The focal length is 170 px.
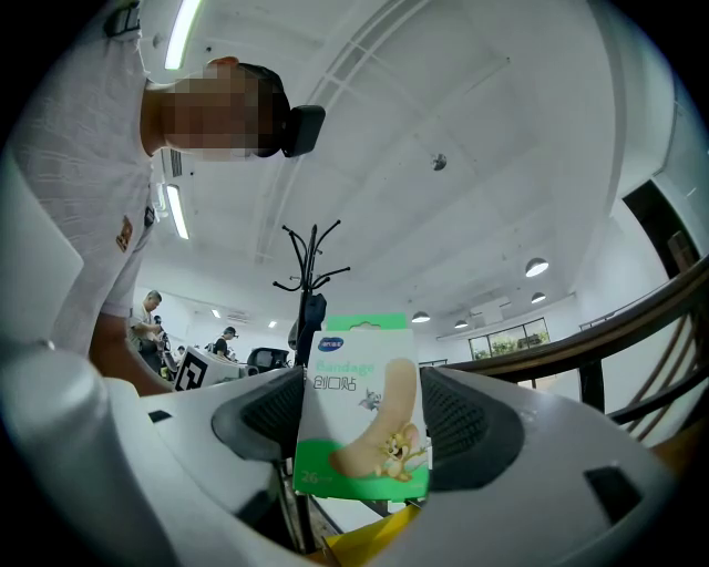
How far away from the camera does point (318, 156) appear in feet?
7.147

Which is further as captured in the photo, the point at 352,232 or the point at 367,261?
the point at 367,261

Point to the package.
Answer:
(360, 443)

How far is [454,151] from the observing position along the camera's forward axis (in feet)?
6.641

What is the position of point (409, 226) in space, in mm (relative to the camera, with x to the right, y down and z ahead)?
(1166, -1333, 3466)

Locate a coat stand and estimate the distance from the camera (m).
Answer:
(310, 260), 0.815 m

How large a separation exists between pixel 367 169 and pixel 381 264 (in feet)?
8.387

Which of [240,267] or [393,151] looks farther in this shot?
[240,267]

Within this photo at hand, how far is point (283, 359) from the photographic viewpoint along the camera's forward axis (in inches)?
49.03

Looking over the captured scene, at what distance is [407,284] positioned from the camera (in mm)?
5413

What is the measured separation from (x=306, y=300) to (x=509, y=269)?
650.0 centimetres

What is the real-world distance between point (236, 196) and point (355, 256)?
9.696ft

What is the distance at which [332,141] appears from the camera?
198.9 centimetres

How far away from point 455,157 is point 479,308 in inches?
219.54

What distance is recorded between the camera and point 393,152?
2153mm

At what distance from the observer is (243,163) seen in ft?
6.582

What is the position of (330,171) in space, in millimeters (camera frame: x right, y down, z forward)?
(-417, -1905, 2411)

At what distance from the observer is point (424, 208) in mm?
3071

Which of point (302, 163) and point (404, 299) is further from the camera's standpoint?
point (404, 299)
